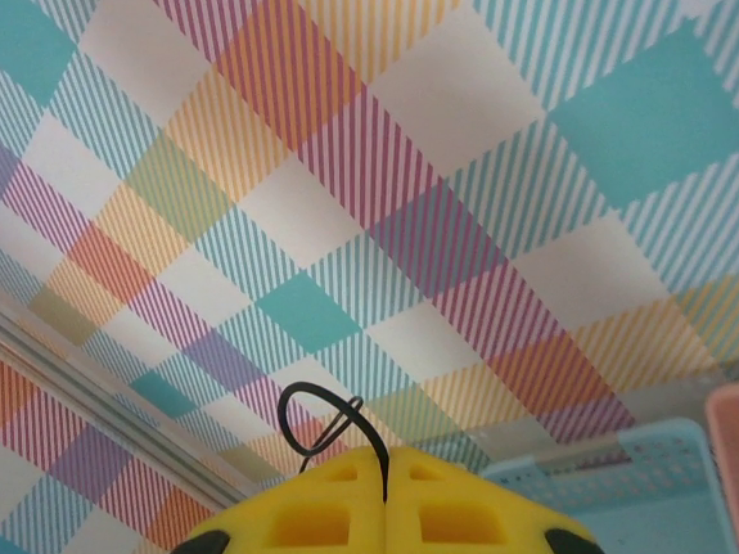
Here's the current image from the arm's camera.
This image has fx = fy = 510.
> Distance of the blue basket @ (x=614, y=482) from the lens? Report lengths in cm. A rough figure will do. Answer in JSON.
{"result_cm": 44}
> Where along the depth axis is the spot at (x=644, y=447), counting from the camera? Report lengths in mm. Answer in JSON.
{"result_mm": 405}
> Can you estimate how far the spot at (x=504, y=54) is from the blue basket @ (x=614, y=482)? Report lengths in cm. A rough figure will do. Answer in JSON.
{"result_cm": 37}
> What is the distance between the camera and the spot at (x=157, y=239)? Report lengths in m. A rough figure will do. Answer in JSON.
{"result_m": 0.53}
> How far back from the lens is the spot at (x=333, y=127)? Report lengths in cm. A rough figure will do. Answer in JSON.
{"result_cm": 38}
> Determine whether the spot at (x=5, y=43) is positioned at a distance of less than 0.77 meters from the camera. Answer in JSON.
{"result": true}
